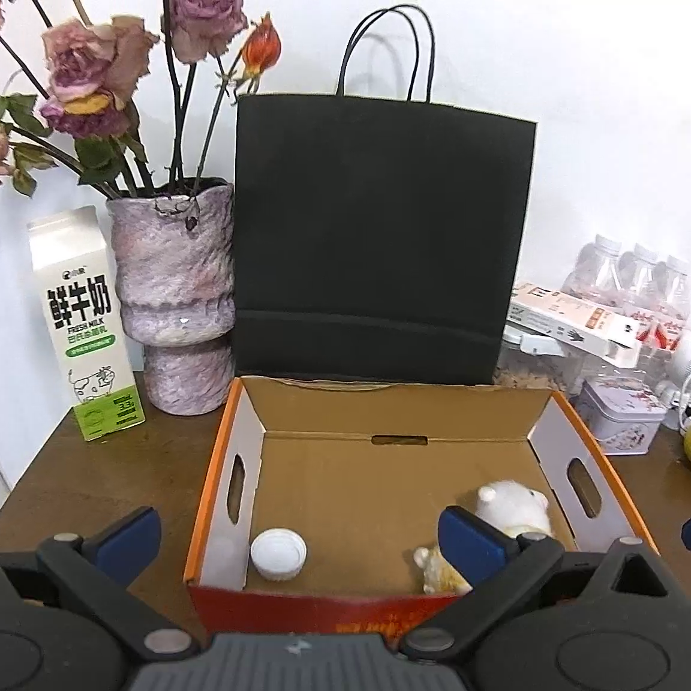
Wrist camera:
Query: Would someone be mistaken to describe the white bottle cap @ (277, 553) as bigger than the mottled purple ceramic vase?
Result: yes
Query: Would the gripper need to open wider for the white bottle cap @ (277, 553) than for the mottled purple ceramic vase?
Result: no
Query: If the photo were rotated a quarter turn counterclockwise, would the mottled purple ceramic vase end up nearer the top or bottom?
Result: bottom
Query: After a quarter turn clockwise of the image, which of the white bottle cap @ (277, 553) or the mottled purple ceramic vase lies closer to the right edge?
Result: the mottled purple ceramic vase
